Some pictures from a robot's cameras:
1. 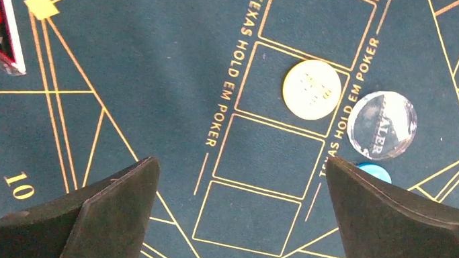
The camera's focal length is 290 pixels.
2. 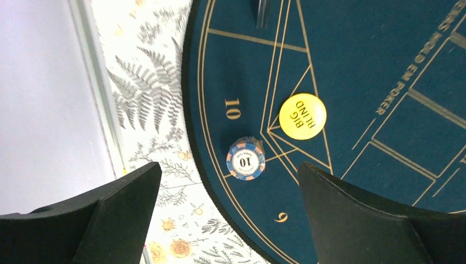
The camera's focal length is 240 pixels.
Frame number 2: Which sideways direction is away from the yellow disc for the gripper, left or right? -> left
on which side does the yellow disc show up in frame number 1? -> right
